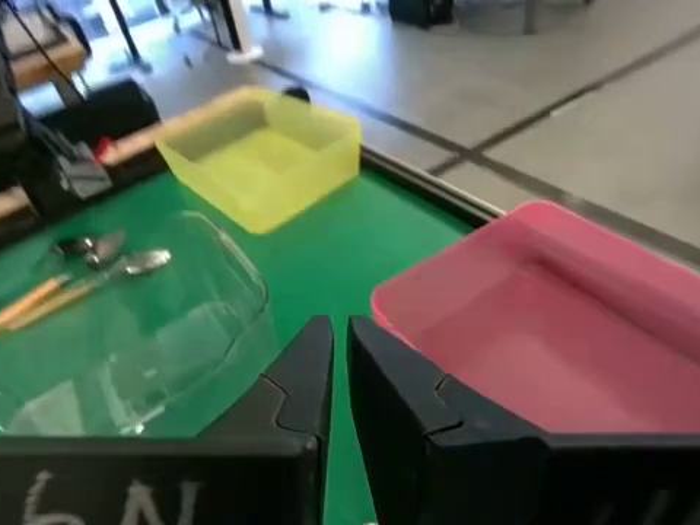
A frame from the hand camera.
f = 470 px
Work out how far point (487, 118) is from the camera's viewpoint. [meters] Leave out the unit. 2.07
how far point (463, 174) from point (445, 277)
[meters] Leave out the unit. 1.52
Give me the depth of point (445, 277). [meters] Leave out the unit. 0.39
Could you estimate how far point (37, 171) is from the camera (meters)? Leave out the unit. 0.49
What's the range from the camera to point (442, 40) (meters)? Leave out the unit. 2.66
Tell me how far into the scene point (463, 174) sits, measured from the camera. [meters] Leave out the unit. 1.83
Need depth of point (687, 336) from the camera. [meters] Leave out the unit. 0.35
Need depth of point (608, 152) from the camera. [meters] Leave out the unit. 1.86
